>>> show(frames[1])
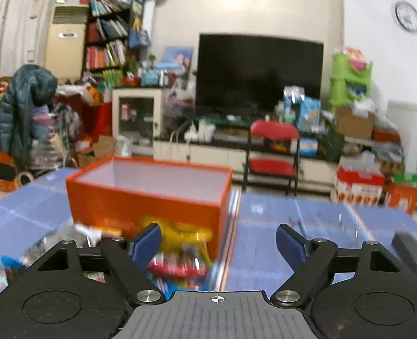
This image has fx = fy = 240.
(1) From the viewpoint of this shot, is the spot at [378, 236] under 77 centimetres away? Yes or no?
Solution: Yes
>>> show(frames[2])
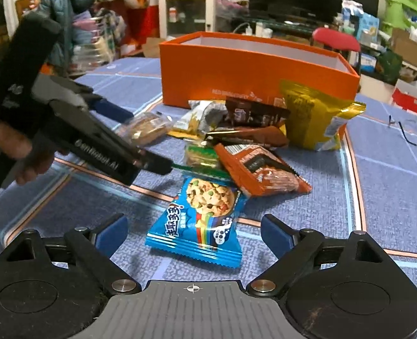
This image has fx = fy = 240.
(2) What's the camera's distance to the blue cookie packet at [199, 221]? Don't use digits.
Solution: Eighteen centimetres
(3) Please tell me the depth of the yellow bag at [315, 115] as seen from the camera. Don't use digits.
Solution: Twenty-three centimetres
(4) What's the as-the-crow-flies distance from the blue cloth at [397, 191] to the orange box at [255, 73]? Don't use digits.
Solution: Twenty-five centimetres
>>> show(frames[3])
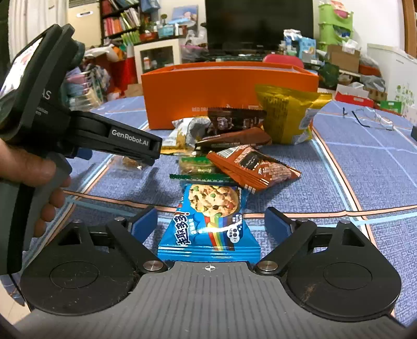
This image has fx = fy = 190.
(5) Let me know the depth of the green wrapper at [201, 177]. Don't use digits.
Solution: Nineteen centimetres
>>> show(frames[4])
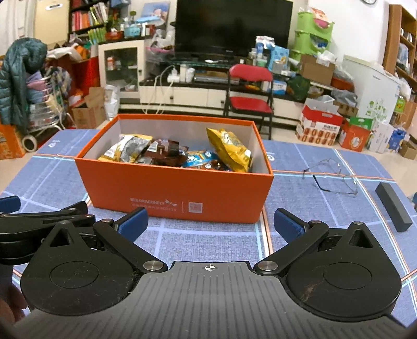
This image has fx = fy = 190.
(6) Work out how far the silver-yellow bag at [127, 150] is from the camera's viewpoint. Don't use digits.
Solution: Thirty centimetres
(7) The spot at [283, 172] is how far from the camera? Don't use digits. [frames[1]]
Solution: One hundred twenty-five centimetres
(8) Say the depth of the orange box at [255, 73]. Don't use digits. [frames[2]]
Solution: Twenty-nine centimetres
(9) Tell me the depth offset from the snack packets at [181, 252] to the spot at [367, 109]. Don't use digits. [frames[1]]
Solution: One hundred fifteen centimetres
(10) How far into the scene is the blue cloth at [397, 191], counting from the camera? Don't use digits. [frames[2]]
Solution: Twenty-three centimetres
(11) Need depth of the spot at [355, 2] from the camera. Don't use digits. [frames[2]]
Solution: One hundred twelve centimetres
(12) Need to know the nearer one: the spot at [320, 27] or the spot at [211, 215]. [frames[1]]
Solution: The spot at [211, 215]
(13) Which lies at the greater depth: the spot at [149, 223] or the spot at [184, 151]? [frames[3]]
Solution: The spot at [184, 151]
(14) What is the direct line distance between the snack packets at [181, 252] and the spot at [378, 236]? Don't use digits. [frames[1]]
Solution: Forty-four centimetres
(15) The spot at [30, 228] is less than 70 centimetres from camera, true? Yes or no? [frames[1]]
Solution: Yes
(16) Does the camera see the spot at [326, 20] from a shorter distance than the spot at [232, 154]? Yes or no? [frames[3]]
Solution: No
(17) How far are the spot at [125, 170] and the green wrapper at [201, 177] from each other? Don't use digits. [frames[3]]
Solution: Twelve centimetres
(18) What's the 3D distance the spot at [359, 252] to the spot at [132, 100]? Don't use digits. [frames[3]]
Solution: Sixty-five centimetres
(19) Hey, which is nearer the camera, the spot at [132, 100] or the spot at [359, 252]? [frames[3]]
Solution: The spot at [359, 252]
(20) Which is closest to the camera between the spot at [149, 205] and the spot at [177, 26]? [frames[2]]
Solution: The spot at [149, 205]
